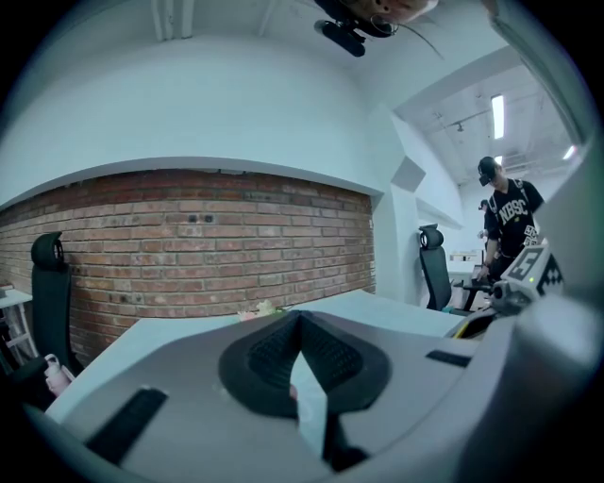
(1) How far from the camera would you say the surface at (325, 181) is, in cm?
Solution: ~75.5 cm
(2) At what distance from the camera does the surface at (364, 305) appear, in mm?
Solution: ~638 mm
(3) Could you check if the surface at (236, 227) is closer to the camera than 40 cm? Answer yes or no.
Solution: no
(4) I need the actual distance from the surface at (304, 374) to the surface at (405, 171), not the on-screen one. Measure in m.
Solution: ~1.211 m
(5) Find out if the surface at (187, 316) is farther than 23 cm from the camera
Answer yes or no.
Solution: yes
